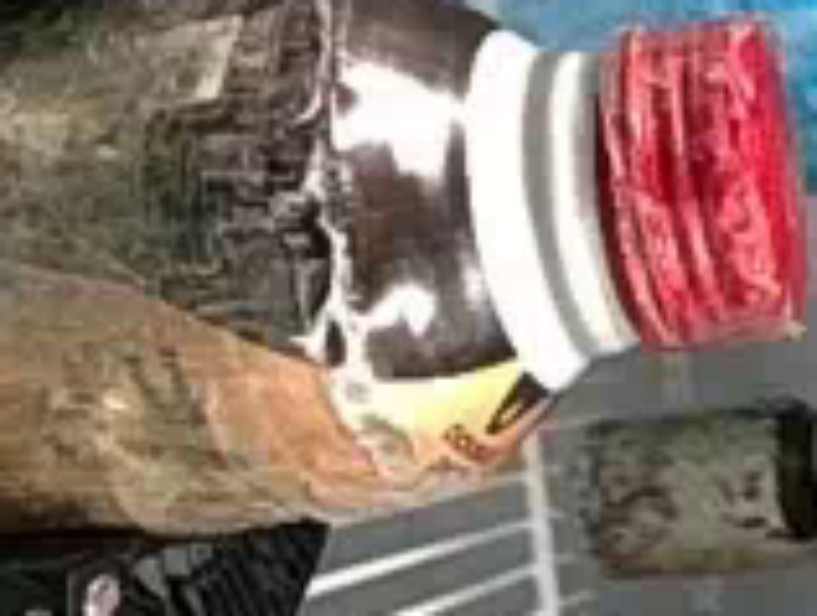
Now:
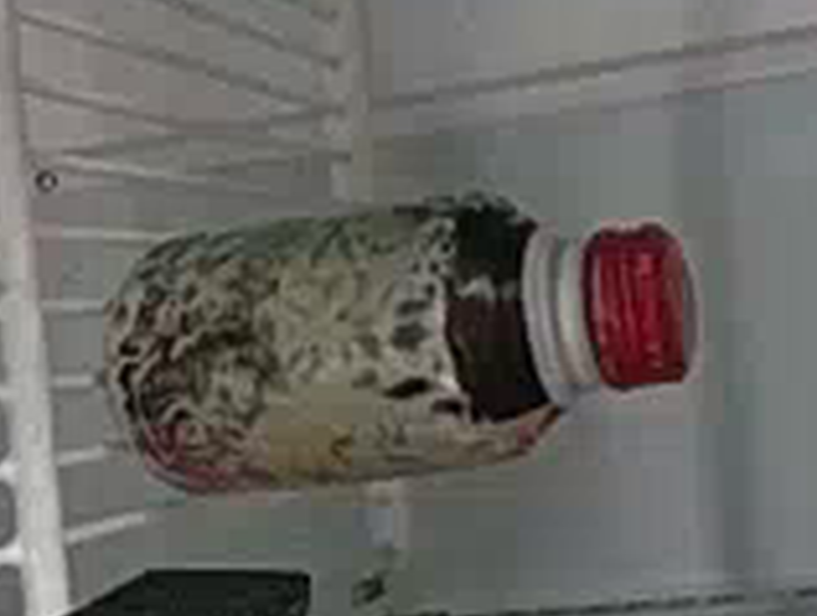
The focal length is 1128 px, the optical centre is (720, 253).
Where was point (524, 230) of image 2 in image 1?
[813, 421]
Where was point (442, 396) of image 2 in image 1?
[772, 527]
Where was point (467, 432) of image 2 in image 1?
[787, 549]
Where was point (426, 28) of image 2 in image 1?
hidden
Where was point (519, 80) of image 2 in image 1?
hidden
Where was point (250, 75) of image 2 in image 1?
hidden
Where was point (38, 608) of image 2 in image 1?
out of view
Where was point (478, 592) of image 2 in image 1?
out of view
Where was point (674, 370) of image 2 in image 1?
out of view
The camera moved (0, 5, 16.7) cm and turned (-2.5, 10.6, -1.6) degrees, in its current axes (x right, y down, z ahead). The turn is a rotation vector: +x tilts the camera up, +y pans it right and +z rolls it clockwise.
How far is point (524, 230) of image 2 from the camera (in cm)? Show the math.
Match in image 1: (813, 421)
Lens distortion: small
With the camera's turn undone = (813, 421) rotated by (2.5, -10.6, 1.6) degrees = (600, 371)
Parallax in y = 371 - 230 = 141 px
Pixels from centre = 371 - 253 = 118 px
Depth = (focal length · move down - pixels from centre · move ahead) / parallax = (1128 · 5 - 118 · 16.7) / 141 = (5640 - 1970.6) / 141 = 3669.4 / 141 = 26.0 cm
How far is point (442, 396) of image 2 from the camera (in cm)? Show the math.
Match in image 1: (772, 527)
Lens distortion: small
With the camera's turn undone = (772, 527) rotated by (2.5, -10.6, 1.6) degrees = (556, 476)
Parallax in x = 556 - 442 = 114 px
Pixels from centre = 556 - 720 = -164 px
Depth = (focal length · move right - pixels from centre · move ahead) / parallax = (1128 · 0 - (-164) · 16.7) / 114 = (0 - (-2738.8)) / 114 = 2738.8 / 114 = 24.0 cm
